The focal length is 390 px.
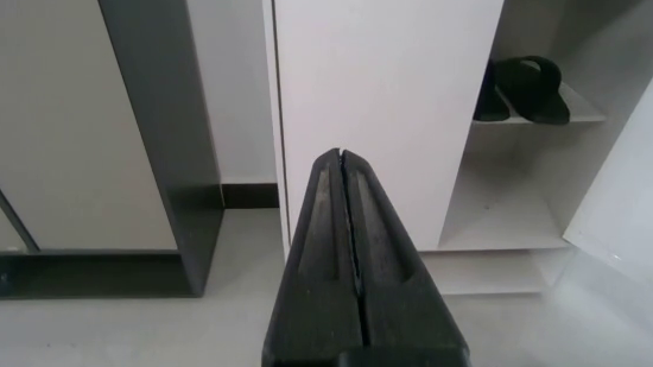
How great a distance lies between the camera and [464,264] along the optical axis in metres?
0.796

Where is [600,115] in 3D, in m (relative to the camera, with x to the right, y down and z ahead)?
(0.400, -0.100, 0.606)

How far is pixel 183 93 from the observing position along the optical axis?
2.142 feet

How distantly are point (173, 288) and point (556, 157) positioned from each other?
734 mm

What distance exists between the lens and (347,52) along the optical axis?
456 millimetres

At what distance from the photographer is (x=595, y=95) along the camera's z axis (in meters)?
0.623

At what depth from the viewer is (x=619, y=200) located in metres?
0.592

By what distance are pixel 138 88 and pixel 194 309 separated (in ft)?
1.403

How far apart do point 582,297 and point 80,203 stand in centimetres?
88.1

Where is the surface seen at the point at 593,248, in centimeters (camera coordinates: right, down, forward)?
(41.7, 10.3, 65.0)

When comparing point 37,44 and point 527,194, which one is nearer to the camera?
point 37,44

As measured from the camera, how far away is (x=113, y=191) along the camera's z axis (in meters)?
0.573

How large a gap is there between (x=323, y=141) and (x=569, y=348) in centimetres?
56.9

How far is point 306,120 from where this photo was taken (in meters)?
0.508

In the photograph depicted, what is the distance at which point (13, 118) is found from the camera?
49.5cm

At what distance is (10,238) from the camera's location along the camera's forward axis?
0.626 metres

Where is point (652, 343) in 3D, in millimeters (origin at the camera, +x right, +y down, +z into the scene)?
(551, 272, 710)

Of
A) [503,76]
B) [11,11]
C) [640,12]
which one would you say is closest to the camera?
[11,11]

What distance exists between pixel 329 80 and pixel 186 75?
12.57 inches

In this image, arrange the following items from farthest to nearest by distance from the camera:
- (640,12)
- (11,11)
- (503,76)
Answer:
(503,76) → (640,12) → (11,11)

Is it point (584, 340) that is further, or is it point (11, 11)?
point (584, 340)

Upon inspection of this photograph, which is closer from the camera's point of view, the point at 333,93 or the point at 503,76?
the point at 333,93

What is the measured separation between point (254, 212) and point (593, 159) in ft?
2.135
